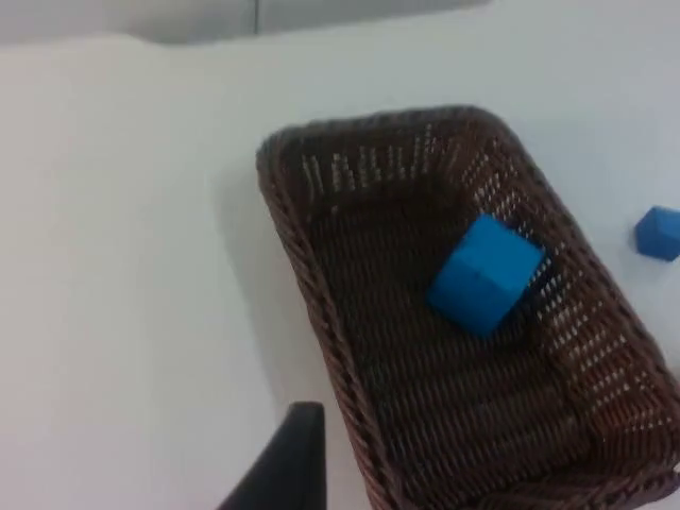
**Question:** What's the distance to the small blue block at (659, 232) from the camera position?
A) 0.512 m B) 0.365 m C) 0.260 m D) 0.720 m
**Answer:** A) 0.512 m

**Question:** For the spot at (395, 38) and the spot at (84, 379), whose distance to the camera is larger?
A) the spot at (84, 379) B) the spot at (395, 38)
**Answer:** B) the spot at (395, 38)

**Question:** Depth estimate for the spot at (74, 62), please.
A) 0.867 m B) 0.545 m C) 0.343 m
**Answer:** B) 0.545 m

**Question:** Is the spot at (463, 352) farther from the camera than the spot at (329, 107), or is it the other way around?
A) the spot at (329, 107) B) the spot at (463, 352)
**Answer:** A) the spot at (329, 107)

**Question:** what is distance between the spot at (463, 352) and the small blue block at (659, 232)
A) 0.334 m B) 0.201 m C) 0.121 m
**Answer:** B) 0.201 m

